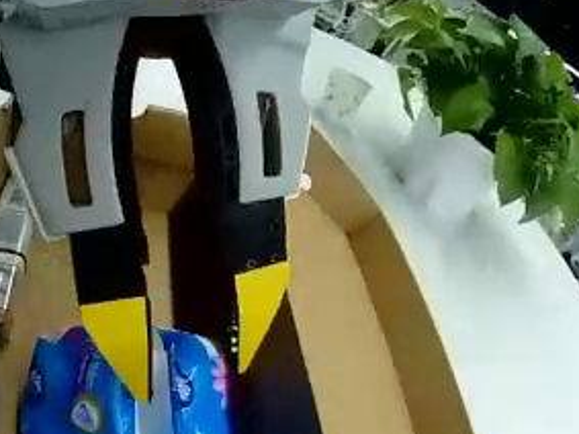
The segment joining the small tube at 1,250 and the plant at 487,87 has a length of 0.504 m.
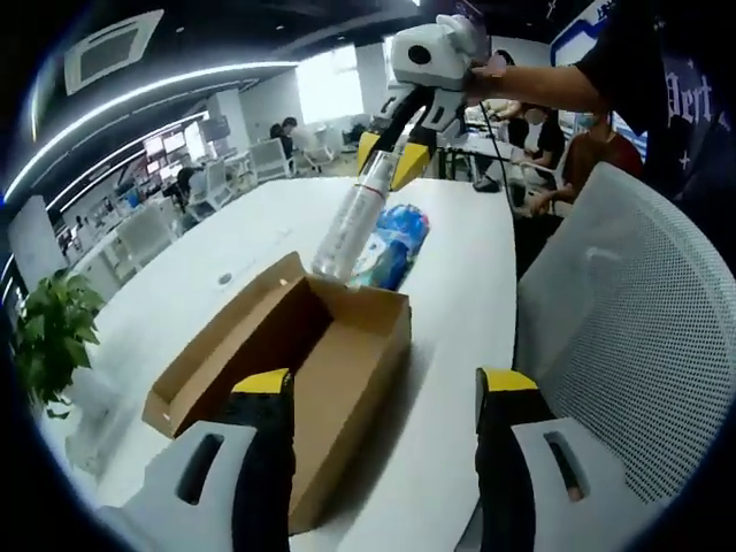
The segment joining the blue soft pack at 392,244 and the shoe box at 335,368 has a length of 0.228 m.
